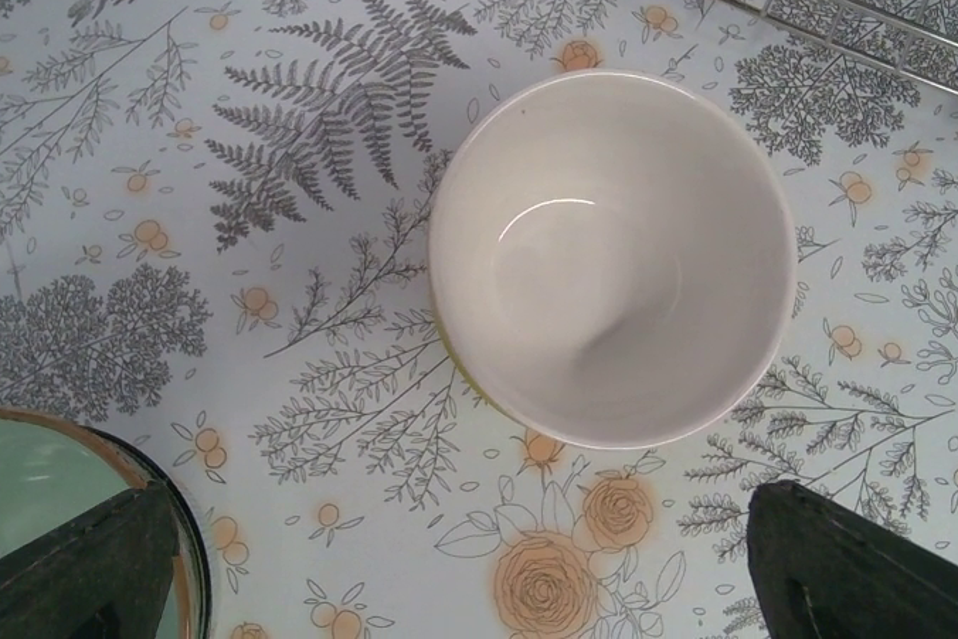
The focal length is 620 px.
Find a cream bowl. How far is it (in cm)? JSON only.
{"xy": [612, 234], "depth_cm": 23.6}
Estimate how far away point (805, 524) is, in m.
0.079
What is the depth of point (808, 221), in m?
0.265
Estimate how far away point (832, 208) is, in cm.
26.6
